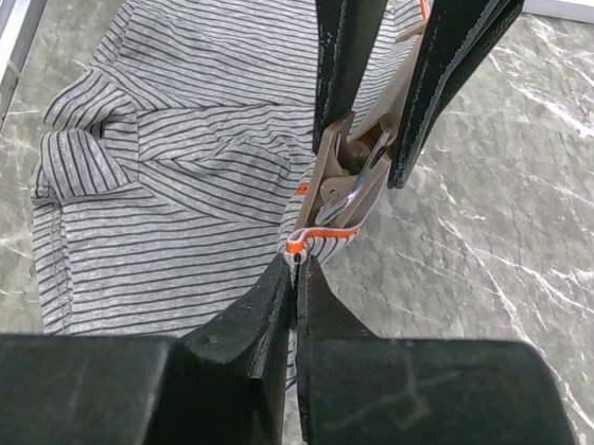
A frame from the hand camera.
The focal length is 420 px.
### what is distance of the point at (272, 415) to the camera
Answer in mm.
81mm

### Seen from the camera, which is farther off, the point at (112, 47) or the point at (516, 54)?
the point at (516, 54)

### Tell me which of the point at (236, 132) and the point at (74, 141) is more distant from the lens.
the point at (236, 132)

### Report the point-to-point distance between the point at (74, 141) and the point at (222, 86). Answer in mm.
110mm

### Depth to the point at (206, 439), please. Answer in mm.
47mm

